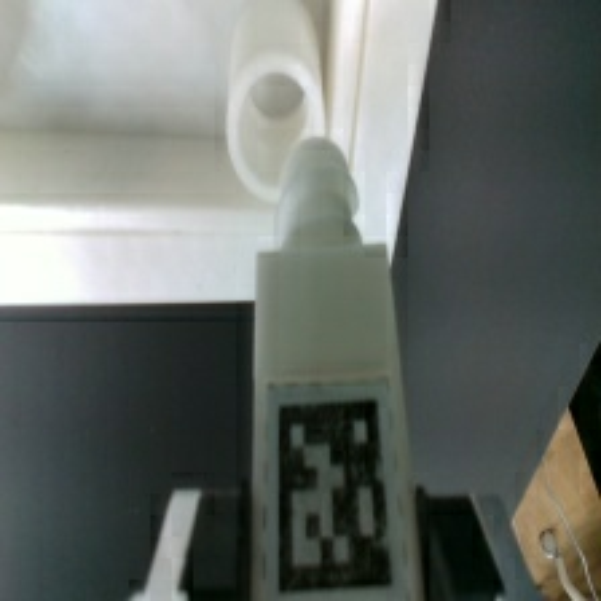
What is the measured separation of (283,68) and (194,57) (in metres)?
0.041

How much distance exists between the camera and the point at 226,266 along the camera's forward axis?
0.163 meters

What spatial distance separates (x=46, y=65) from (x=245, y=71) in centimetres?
7.6

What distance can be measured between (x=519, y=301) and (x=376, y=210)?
11.4 cm

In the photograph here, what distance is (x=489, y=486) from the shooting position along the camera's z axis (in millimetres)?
306

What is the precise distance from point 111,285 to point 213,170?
0.152 ft

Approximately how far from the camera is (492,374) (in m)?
0.252

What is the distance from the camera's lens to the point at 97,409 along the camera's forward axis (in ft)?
0.776

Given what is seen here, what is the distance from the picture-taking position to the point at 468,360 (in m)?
0.245

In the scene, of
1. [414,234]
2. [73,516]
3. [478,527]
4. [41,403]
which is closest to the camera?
[478,527]

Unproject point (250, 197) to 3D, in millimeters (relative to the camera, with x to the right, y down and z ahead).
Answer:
(-20, -21, 157)

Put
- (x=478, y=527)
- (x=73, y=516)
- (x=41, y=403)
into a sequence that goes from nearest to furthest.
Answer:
(x=478, y=527), (x=41, y=403), (x=73, y=516)

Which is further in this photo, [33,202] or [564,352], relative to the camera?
[564,352]

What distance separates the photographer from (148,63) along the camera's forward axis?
0.154 metres

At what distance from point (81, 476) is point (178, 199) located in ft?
0.540

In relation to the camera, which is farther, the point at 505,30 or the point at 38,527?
the point at 38,527

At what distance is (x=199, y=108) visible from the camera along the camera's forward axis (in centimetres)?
16.2

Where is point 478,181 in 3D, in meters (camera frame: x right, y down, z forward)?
(0.079, -0.029, 0.192)

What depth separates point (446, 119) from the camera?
0.582 ft

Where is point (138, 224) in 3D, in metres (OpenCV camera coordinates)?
(-0.059, -0.014, 0.152)

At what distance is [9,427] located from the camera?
0.778 ft

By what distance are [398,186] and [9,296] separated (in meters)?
0.148

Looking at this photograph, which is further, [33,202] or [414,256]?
[414,256]
